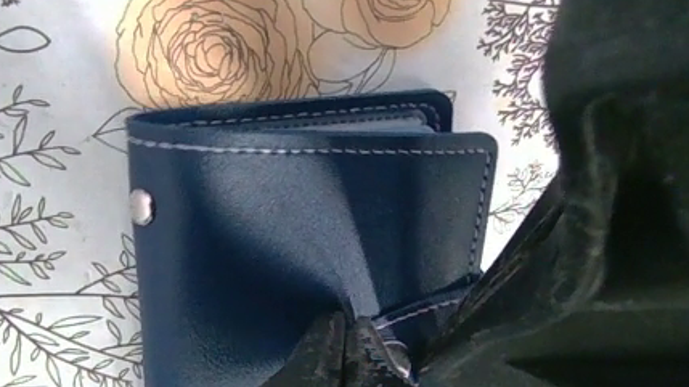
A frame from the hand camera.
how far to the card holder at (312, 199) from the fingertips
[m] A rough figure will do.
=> 0.03 meters away.
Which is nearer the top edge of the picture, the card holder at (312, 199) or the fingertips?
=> The card holder at (312, 199) is nearer the top of the picture than the fingertips.
